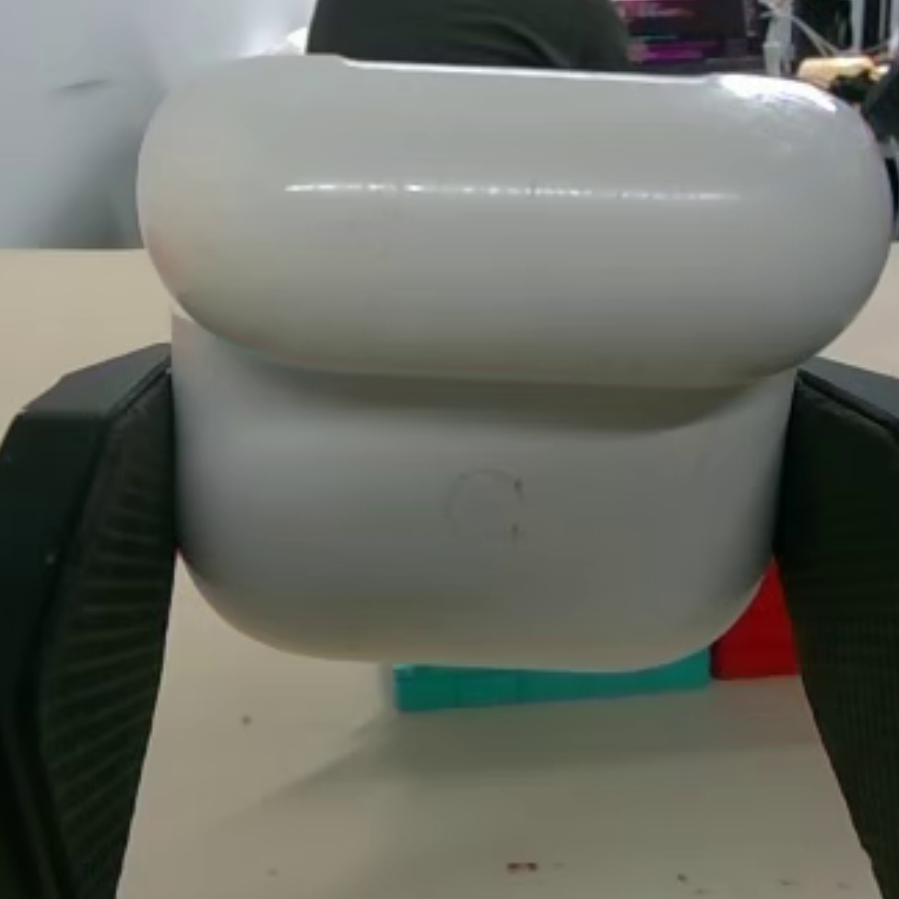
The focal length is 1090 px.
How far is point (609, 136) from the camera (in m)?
0.08
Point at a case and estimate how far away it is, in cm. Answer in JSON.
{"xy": [521, 369], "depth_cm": 7.8}
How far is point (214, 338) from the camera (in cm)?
8.5
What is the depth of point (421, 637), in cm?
8.8
